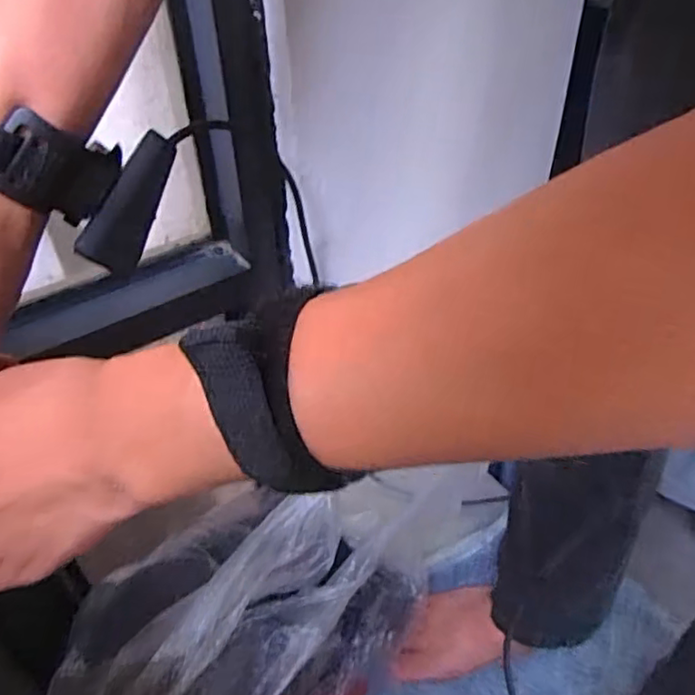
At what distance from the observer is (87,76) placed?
24.6 centimetres

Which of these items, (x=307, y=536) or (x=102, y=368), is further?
(x=307, y=536)

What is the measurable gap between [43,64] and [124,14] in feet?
0.121

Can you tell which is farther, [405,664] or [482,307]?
[405,664]

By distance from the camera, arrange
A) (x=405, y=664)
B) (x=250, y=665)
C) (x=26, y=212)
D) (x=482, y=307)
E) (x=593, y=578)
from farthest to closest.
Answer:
(x=405, y=664) → (x=593, y=578) → (x=250, y=665) → (x=26, y=212) → (x=482, y=307)

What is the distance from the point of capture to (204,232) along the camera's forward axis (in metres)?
0.492

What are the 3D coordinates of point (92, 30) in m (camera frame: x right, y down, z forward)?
(-0.098, -0.122, 0.236)

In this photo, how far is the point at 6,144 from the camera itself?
245 millimetres

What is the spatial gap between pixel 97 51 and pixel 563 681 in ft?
2.304

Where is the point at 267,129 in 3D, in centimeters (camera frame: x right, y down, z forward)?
(-5.4, -14.7, 41.4)

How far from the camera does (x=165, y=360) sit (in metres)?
0.198

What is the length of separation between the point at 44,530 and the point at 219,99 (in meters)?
0.285

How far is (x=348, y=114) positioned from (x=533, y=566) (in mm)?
446

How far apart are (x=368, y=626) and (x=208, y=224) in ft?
1.331

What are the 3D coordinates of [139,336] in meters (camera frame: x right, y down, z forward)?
(-0.150, -0.008, 0.445)

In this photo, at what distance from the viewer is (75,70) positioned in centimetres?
24.2

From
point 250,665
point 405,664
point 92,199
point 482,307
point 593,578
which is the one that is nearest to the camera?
point 482,307

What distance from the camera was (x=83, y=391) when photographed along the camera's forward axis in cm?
22.5

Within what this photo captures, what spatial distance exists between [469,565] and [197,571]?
0.345 meters

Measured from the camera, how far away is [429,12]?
413 mm

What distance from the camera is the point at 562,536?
584 mm

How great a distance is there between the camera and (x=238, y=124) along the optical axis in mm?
402

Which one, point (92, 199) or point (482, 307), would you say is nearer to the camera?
point (482, 307)
